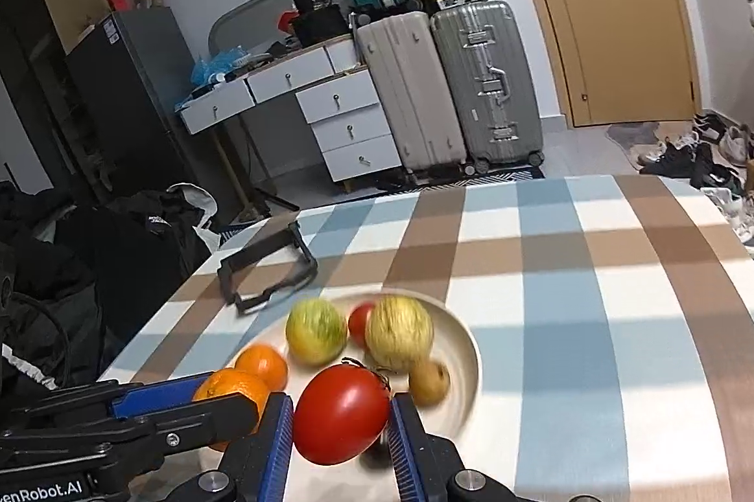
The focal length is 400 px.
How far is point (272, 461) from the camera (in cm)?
8.6
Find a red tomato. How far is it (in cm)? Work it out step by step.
Location: (343, 406)
Edge pixels: (316, 463), (364, 367)
Size in pixels = sqrt((364 - 316)**2 + (463 - 367)**2) = 107 px
Real size ~ 3.4 cm
Distance from the camera = focal length * real size / size in pixels = 400 * 3.4 / 107 = 12.7 cm
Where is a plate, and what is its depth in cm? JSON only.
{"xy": [343, 494], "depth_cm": 21.1}
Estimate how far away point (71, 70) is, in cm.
173.9
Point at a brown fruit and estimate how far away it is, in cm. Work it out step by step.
Location: (430, 377)
Edge pixels: (429, 359), (429, 406)
Size in pixels = 406 - 359 = 47 px
Real size ~ 2.8 cm
Distance from the camera = focal length * real size / size in pixels = 400 * 2.8 / 47 = 23.8 cm
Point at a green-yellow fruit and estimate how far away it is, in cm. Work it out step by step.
Location: (314, 330)
Edge pixels: (286, 337), (346, 327)
Size in pixels = sqrt((346 - 286)**2 + (337 - 327)**2) = 61 px
Real size ~ 4.6 cm
Distance from the camera = focal length * real size / size in pixels = 400 * 4.6 / 61 = 30.2 cm
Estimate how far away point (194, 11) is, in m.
1.89
